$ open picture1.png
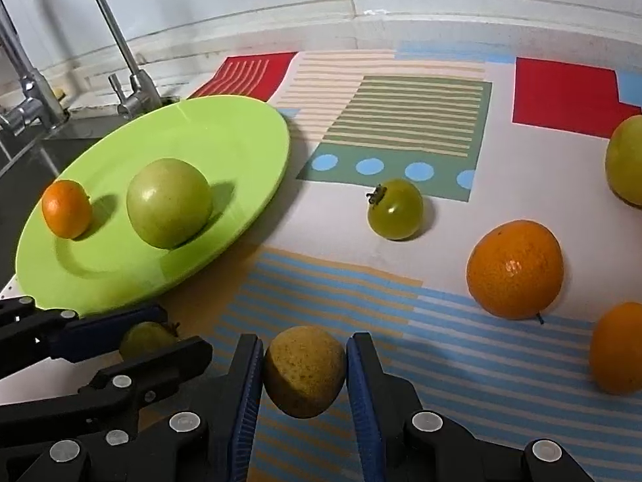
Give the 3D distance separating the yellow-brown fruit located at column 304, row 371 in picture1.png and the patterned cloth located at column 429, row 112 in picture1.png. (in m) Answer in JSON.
{"value_m": 0.223}

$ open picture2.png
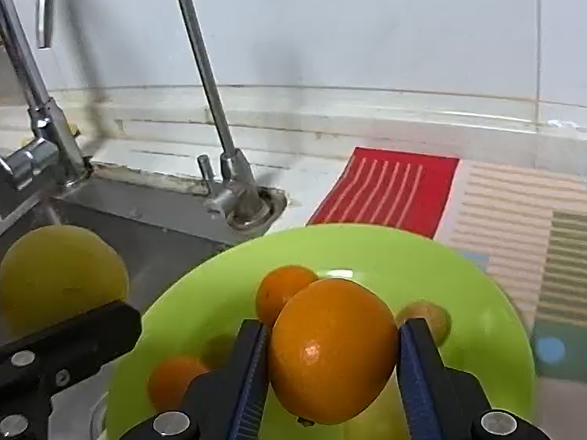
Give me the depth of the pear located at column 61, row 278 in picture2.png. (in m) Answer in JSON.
{"value_m": 0.141}

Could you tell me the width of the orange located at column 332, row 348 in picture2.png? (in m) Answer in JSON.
{"value_m": 0.031}

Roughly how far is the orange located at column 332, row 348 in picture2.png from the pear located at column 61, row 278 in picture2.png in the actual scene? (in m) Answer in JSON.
{"value_m": 0.097}

